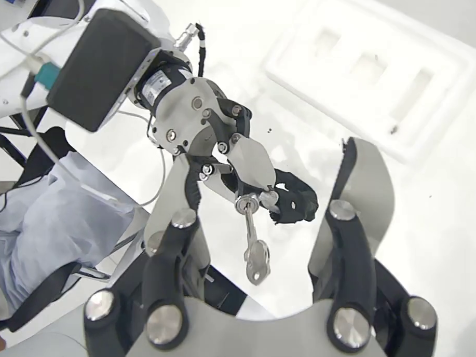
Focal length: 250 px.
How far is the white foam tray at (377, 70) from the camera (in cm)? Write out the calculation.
Real size: about 21.6 cm
Opposite edges: (339, 121), (405, 16)
Size in the image = sqrt((405 - 339)^2 + (121 - 16)^2) = 124 px
Distance = focal length * real size / size in the image = 250 * 21.6 / 124 = 43.5 cm
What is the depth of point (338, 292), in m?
0.064
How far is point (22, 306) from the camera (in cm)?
58.5
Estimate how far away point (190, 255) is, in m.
0.084
